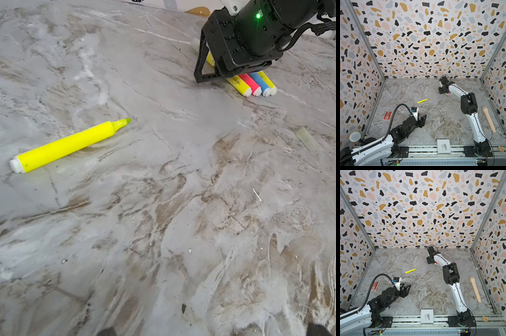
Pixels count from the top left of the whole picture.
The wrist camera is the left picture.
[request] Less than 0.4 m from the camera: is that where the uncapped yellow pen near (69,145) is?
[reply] Yes
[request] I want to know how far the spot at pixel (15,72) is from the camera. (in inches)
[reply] The camera is 14.0 in from the spot at pixel (15,72).
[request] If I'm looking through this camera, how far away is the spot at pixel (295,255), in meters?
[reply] It's roughly 0.283 m from the lens.
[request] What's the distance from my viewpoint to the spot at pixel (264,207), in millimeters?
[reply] Approximately 314 mm.
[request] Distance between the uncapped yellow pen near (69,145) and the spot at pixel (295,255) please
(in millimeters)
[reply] ~248 mm
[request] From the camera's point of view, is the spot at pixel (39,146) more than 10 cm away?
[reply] Yes
